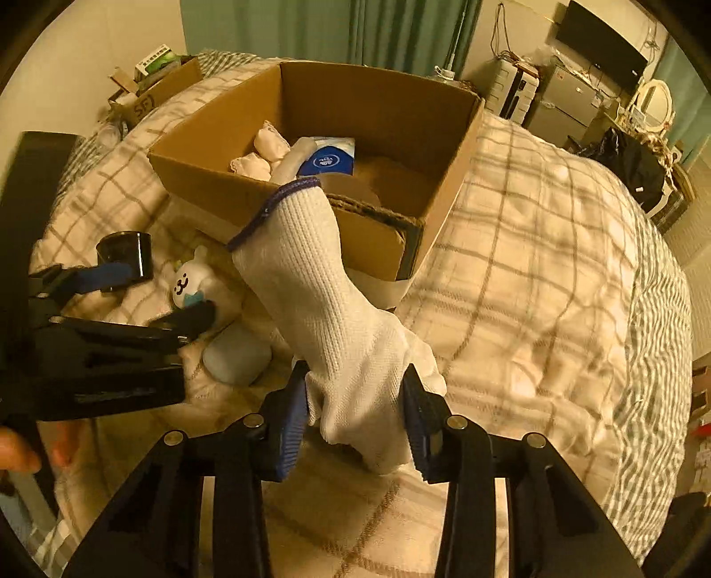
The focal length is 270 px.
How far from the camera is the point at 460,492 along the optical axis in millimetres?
47

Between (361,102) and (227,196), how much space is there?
0.618 ft

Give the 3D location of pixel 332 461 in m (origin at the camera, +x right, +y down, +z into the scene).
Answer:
(-0.011, 0.079, 0.120)

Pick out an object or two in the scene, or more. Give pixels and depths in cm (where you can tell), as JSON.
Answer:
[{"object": "smaller cardboard box", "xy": [156, 89]}, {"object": "open cardboard box", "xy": [391, 111], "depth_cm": 23.2}, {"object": "plaid bed cover", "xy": [533, 267], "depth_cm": 22.4}, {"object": "white knit glove", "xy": [329, 303], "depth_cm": 9.5}]

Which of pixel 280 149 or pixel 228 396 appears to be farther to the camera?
pixel 280 149

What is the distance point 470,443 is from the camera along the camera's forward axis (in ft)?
0.207

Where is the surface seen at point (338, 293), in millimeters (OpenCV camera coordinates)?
(-5, -3, 95)

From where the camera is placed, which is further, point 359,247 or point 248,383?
point 248,383

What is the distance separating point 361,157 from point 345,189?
83mm

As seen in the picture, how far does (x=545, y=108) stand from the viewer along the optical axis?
1.107 m

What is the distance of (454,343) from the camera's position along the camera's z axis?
0.201 metres

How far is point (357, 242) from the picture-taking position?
0.445ft

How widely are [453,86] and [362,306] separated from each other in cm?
22.6

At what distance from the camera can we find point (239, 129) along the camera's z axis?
22.9cm

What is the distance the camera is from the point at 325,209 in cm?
9.1

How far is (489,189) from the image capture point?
26.9 centimetres

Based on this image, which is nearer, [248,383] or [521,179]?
[248,383]

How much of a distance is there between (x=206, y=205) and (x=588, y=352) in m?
0.352
